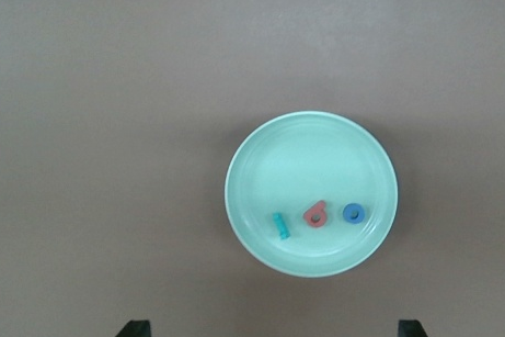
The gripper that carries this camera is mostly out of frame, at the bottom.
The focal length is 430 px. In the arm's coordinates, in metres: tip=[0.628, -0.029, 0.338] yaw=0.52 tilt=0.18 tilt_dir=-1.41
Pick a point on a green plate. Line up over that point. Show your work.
Green plate: at (305, 158)
Spot straight below the gripper: (312, 146)
Error right in the picture ≈ -0.009 m
Error up in the picture ≈ -0.013 m
Picture right, in the arm's axes = (cos(yaw), sin(yaw)) = (cos(0.52), sin(0.52)) = (0.868, 0.497)
Picture up, in the arm's axes = (-sin(yaw), cos(yaw)) = (-0.497, 0.868)
Move = error right · picture right + error up · picture up = -0.009 · (0.868, 0.497) + (-0.013) · (-0.497, 0.868) = (-0.001, -0.016) m
New position = tip + move = (0.628, -0.029) + (-0.001, -0.016) = (0.627, -0.045) m
Distance to move = √((-0.001)² + (-0.016)²) = 0.016 m
Lined up before the move (within 0.02 m)? 0.016 < 0.02, so yes
